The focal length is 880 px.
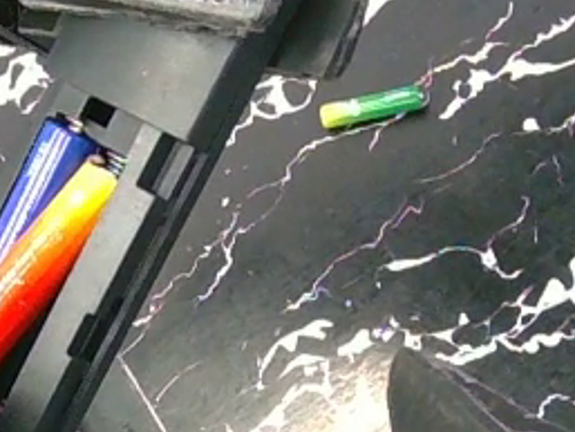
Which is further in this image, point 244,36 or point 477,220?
point 477,220

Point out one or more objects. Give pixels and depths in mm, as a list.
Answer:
- blue battery (30, 189): 139 mm
- red-orange battery (16, 303): 133 mm

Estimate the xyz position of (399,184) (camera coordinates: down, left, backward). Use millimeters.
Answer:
(-13, -45, -374)

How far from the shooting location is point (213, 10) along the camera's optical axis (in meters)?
0.122

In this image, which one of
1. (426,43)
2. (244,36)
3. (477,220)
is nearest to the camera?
(244,36)

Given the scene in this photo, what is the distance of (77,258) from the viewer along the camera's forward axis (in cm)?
13.6

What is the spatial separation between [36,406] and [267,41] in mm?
66

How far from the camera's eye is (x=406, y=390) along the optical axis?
14.3 cm

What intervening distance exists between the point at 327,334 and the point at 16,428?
23.6 centimetres

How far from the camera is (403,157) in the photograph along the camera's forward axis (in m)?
0.378

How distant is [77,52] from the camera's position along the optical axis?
0.469ft

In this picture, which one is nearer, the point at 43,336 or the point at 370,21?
the point at 43,336

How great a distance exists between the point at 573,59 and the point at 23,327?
292 millimetres

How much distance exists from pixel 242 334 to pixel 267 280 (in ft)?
0.083

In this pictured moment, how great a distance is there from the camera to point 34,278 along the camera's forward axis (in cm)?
13.3

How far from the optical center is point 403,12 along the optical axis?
1.332 ft

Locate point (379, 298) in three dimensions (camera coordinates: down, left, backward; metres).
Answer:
(0.033, -0.036, -0.358)

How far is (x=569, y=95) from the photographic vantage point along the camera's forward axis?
1.190 ft
